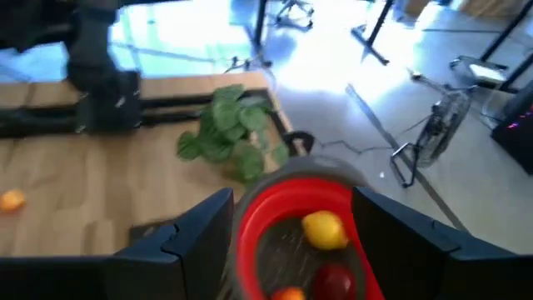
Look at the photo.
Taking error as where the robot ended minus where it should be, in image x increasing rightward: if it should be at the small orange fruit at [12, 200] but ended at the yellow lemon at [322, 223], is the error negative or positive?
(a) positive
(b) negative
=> (a)
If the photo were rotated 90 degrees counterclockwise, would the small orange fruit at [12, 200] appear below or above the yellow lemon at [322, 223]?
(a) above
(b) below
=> (b)
